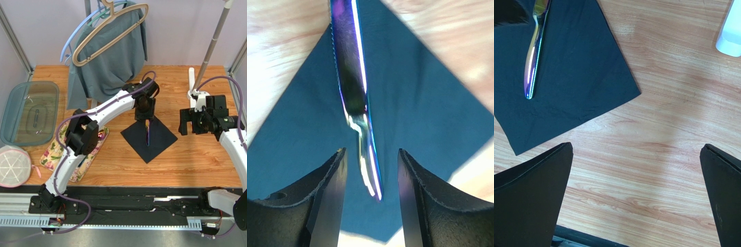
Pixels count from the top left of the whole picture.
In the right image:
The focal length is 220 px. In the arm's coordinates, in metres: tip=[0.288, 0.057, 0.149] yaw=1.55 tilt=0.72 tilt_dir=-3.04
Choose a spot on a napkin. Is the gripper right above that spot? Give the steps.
Napkin: at (574, 66)
Going straight down, the gripper lands at: (647, 118)
Gap right in the image ≈ -0.092 m
Gap up in the image ≈ 0.065 m
Image right, in the arm's axes = (cos(yaw), sin(yaw)) = (cos(1.55), sin(1.55)) = (0.021, 1.000)
Image up, in the arm's axes = (-sin(yaw), cos(yaw)) = (-1.000, 0.021)
Move = gap right × image right + gap up × image up = -0.092 × (0.021, 1.000) + 0.065 × (-1.000, 0.021) = (-0.067, -0.091) m
Goal = tip + move = (0.288, 0.057) + (-0.067, -0.091) = (0.221, -0.034) m
Distance to move = √((-0.067)² + (-0.091)²) = 0.113 m
Lined up (within 0.02 m)? 0.113 ≥ 0.02, so no
